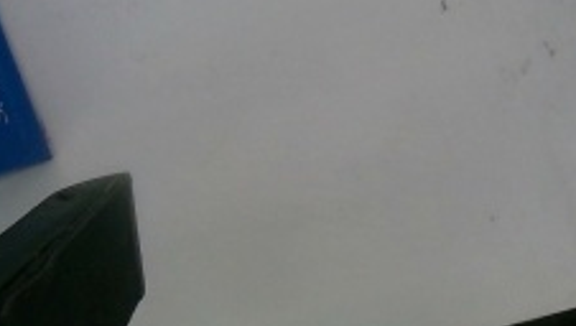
the spot at pixel (x=54, y=16) z distance from camera (centimetres): 24.9
the spot at pixel (x=426, y=108) depth value (centimetres): 24.5
the spot at pixel (x=261, y=77) → the spot at pixel (x=426, y=108) length (centimetres): 7.5
